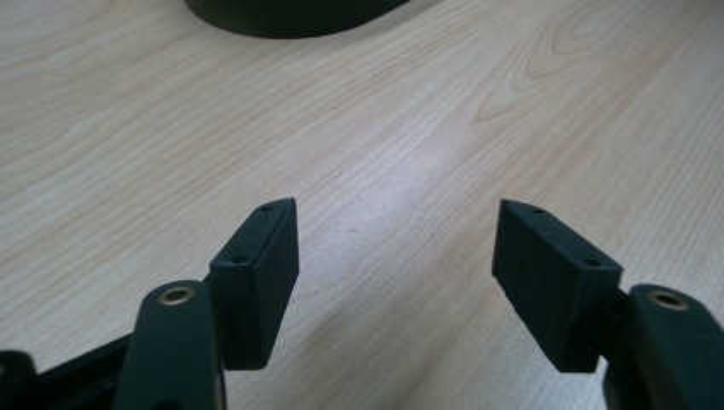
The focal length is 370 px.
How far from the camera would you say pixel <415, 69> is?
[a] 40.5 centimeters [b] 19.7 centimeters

[b]

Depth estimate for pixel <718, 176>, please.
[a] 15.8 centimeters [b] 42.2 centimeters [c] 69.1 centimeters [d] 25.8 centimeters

[a]

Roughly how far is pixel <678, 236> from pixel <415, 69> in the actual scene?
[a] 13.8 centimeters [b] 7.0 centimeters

[a]

